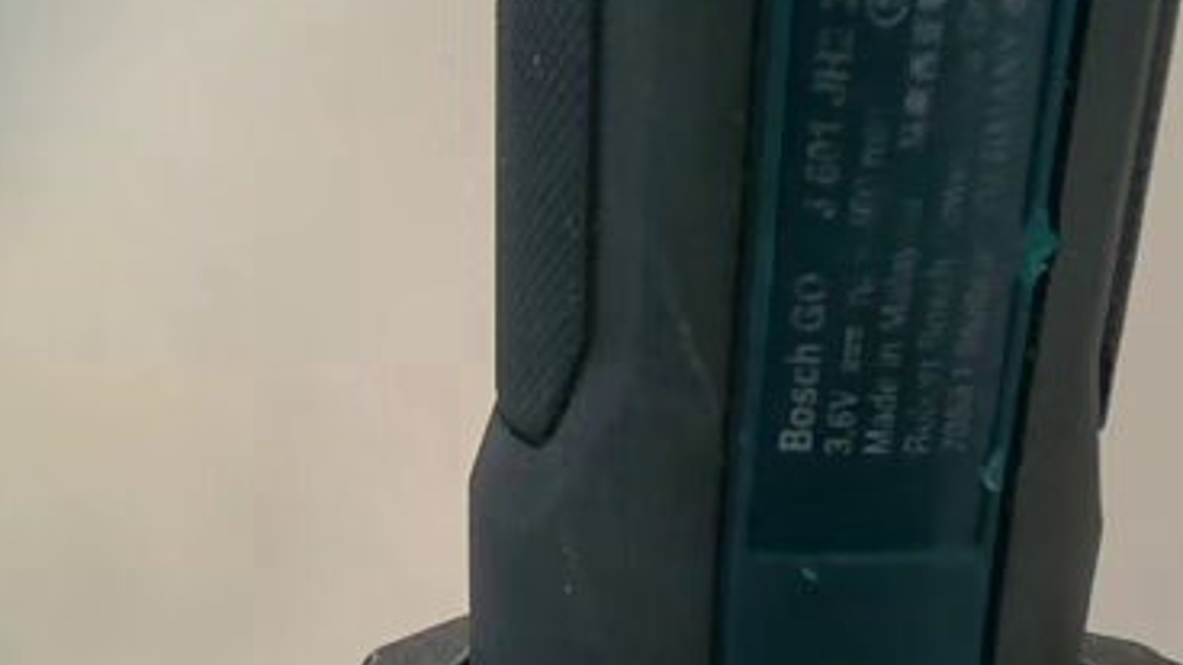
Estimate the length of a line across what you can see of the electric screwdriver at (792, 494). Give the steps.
Actual span ≈ 3.3 cm
Endpoints: (473, 483), (1097, 506)
Apparent span = √((1097 - 473)² + (506 - 483)²) = 624 px
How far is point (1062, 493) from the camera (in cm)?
6.4
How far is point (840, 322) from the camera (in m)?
0.058
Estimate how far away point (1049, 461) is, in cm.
6.2
